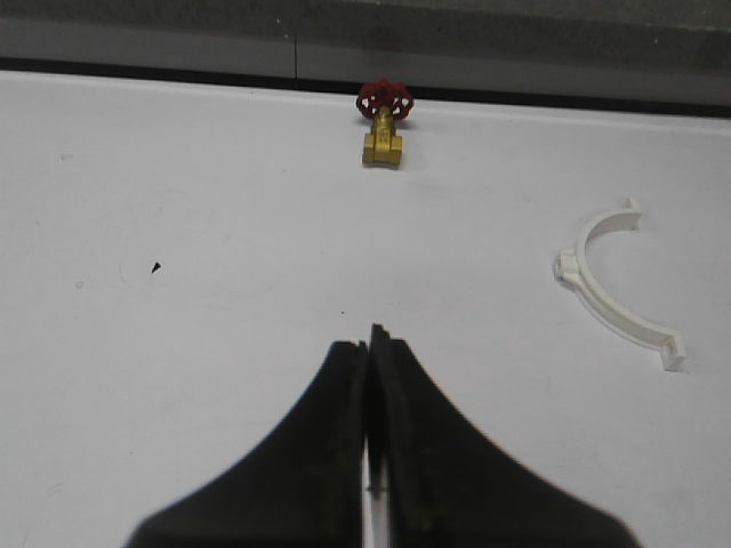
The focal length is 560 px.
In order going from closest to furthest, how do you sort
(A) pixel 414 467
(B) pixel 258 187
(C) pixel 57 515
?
(A) pixel 414 467
(C) pixel 57 515
(B) pixel 258 187

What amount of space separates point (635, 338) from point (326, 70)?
1.197ft

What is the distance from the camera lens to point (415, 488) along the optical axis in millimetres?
67

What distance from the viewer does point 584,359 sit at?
390 mm

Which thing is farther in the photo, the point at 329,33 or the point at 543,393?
the point at 329,33

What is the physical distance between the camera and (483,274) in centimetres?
43.2

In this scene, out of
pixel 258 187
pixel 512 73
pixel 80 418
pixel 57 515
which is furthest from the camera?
pixel 512 73

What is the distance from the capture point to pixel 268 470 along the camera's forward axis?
0.07 m

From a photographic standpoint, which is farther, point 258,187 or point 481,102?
point 481,102

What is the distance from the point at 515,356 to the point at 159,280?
0.26 metres

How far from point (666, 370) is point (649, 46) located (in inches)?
12.08

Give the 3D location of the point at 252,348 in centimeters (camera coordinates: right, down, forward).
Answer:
(-7.6, 6.7, 37.5)

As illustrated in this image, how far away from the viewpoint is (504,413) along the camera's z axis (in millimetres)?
359

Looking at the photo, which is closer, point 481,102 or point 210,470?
point 210,470

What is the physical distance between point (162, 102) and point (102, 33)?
3.09 inches

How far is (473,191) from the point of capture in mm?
493

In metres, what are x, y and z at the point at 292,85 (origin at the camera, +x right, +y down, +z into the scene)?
(-0.074, -0.165, 0.567)

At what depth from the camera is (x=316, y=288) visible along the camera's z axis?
41.2 cm

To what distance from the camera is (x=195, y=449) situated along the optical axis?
330 millimetres

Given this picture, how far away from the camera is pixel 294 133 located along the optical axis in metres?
0.53

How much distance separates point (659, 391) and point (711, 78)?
1.128 feet

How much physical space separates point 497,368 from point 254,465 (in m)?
0.33

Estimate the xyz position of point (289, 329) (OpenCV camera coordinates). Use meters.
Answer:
(-0.053, 0.056, 0.387)
